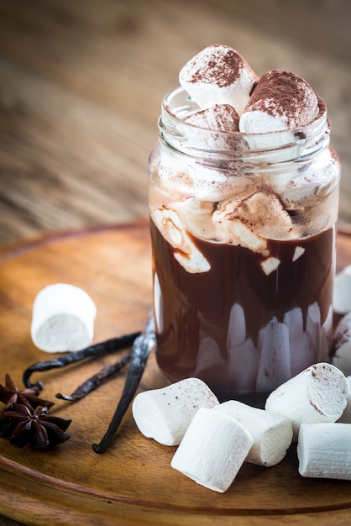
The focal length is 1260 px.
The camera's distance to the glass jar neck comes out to 17.7 in.
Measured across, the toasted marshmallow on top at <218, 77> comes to 1.1 in.
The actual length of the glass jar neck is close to 2.4 in.
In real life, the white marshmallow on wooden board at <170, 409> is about 1.2 in long.
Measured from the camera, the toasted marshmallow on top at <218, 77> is 18.3 in away.
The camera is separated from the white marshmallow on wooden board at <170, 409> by 18.4 in.
